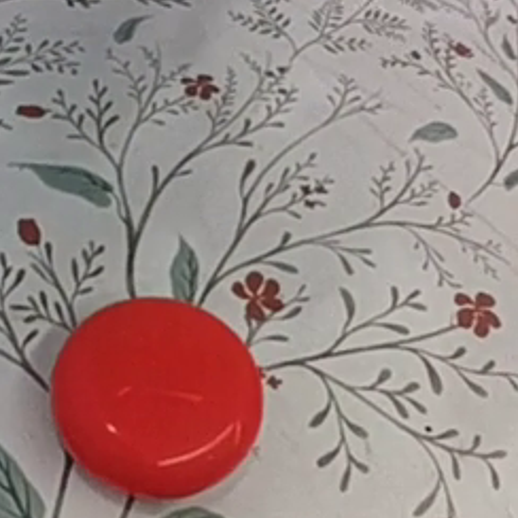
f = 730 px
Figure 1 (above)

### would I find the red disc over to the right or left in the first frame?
Left

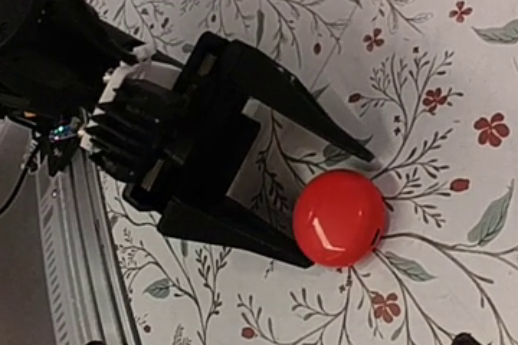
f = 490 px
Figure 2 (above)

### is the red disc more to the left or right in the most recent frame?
Right

